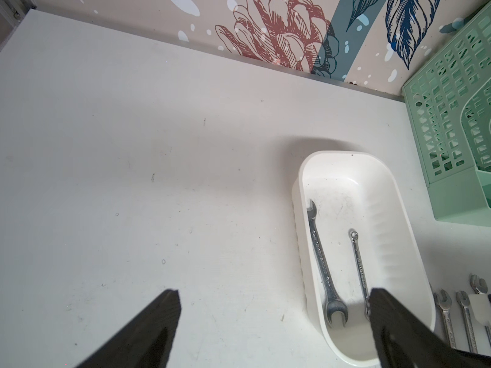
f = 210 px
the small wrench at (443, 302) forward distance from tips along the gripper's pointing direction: 16 cm.
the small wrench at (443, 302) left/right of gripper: Right.
